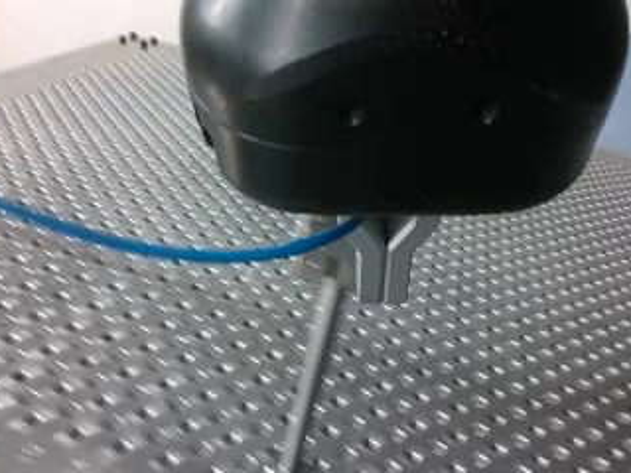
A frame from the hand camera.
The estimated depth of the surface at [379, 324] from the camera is thirty-six centimetres.
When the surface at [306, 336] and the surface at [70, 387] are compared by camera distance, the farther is the surface at [306, 336].
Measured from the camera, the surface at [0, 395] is twenty-six centimetres away.
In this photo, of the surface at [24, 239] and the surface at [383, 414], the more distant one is the surface at [24, 239].
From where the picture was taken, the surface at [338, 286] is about twenty centimetres away.
